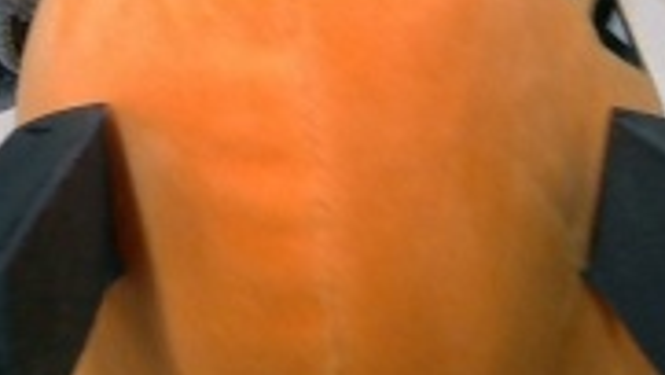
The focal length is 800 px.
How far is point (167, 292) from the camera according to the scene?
88 mm

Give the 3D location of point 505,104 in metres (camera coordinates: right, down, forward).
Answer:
(0.019, -0.009, 0.088)

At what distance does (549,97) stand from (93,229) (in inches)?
2.08

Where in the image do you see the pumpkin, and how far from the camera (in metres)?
(343, 211), 0.082 metres

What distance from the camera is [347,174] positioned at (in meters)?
0.082

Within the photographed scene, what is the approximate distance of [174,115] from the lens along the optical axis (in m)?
0.086

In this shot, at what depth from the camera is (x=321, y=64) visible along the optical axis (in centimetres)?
8.3

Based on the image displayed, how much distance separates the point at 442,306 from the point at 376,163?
1.6cm

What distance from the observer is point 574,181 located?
9.5 cm

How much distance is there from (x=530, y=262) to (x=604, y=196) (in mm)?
13

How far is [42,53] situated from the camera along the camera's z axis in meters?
0.099

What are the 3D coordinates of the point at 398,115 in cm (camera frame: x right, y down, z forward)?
(0.7, -0.8, 8.4)

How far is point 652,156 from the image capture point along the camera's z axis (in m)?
0.086

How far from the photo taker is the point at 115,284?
0.092 meters

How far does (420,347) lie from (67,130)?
0.142ft
